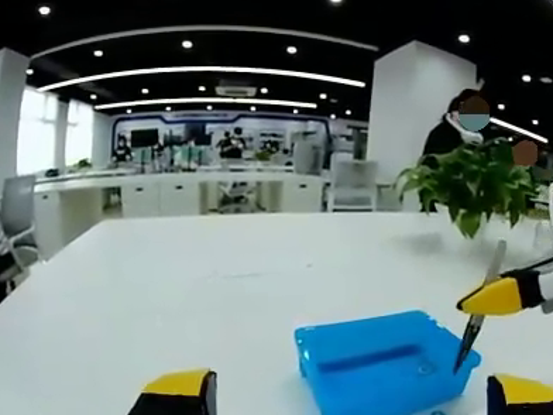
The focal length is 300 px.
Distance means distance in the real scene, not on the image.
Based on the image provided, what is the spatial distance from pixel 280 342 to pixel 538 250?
648mm

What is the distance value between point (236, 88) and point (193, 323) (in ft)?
17.590

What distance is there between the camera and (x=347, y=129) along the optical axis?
5.142 meters

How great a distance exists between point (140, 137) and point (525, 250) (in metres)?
5.865

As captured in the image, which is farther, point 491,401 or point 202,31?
point 202,31

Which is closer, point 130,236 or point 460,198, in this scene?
point 460,198

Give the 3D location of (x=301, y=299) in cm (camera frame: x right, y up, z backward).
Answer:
(3.8, -15.3, -47.7)

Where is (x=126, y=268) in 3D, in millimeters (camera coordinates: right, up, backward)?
(-342, -123, -593)

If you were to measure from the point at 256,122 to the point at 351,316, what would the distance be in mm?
5229

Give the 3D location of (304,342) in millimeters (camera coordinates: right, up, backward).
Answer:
(23, -134, -276)

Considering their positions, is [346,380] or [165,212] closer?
[346,380]

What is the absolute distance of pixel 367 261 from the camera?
648mm

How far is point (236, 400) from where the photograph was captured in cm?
25.5

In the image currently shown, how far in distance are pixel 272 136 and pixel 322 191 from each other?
8.688 ft

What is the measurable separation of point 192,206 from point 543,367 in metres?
2.701

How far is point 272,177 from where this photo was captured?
298.2cm

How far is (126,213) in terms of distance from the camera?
8.409 ft

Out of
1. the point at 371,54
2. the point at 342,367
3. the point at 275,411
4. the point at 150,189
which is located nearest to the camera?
the point at 275,411

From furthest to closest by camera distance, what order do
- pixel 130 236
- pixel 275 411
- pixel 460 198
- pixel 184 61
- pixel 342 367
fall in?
1. pixel 184 61
2. pixel 130 236
3. pixel 460 198
4. pixel 342 367
5. pixel 275 411

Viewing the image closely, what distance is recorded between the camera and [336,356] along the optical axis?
11.96 inches

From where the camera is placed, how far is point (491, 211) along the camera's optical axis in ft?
1.975

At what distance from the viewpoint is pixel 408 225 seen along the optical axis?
1020mm

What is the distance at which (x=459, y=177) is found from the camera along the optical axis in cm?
64.6
